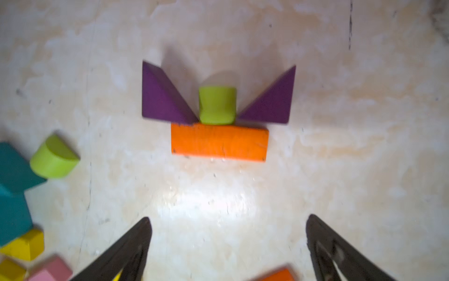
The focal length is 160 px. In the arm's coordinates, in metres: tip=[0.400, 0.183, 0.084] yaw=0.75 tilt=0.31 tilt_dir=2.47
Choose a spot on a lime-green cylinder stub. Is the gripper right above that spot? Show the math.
Lime-green cylinder stub: pixel (53, 160)
Where the gripper would land: (229, 179)
Offset right in the image ~ -0.175 m
Offset up in the image ~ 0.019 m
Image right, in the arm's axes = (cos(yaw), sin(yaw)) = (cos(0.75), sin(0.75)) = (0.732, 0.682)
Image up, in the arm's axes = (-sin(yaw), cos(yaw)) = (-0.682, 0.732)
Move = offset right * image right + offset up * image up = -0.175 * (0.732, 0.682) + 0.019 * (-0.682, 0.732) = (-0.141, -0.105) m
New position = tip + move = (0.400, 0.183) + (-0.141, -0.105) = (0.259, 0.078) m
Length of the move = sqrt((-0.141)**2 + (-0.105)**2) = 0.176 m
Lined up (within 0.02 m)? 0.176 >= 0.02, so no
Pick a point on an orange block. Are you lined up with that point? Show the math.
Orange block: pixel (198, 139)
Where the gripper would land: (229, 179)
Offset right in the image ~ -0.028 m
Offset up in the image ~ 0.041 m
Image right, in the arm's axes = (cos(yaw), sin(yaw)) = (cos(0.75), sin(0.75)) = (0.732, 0.682)
Image up, in the arm's axes = (-sin(yaw), cos(yaw)) = (-0.682, 0.732)
Move = offset right * image right + offset up * image up = -0.028 * (0.732, 0.682) + 0.041 * (-0.682, 0.732) = (-0.048, 0.011) m
New position = tip + move = (0.400, 0.183) + (-0.048, 0.011) = (0.352, 0.194) m
Length of the move = sqrt((-0.048)**2 + 0.011**2) = 0.049 m
Lined up (within 0.02 m)? 0.049 >= 0.02, so no
